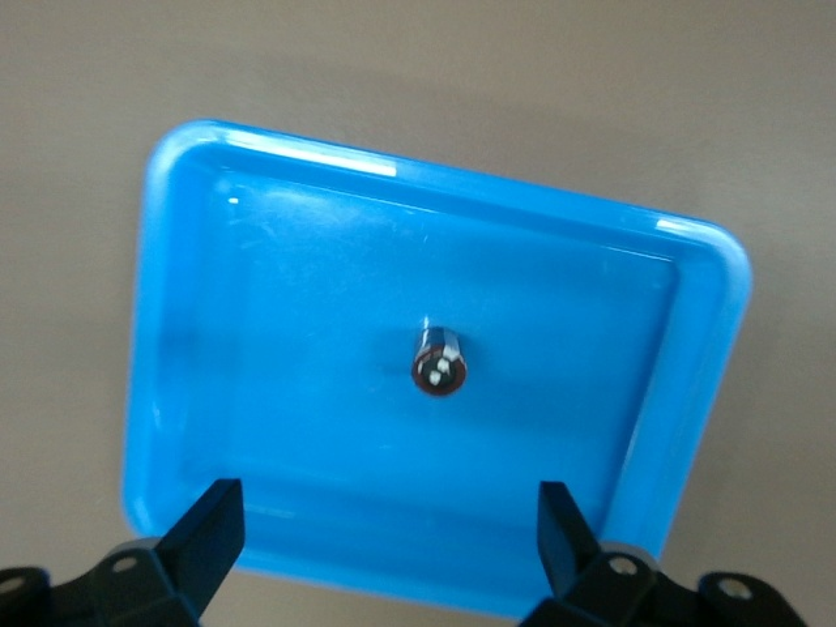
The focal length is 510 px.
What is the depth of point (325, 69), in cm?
27.9
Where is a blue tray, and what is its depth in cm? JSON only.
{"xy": [195, 263], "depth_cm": 29.6}
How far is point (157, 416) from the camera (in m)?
0.301
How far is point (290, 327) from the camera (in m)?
0.310
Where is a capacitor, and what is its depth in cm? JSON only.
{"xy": [438, 361], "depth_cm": 27.1}
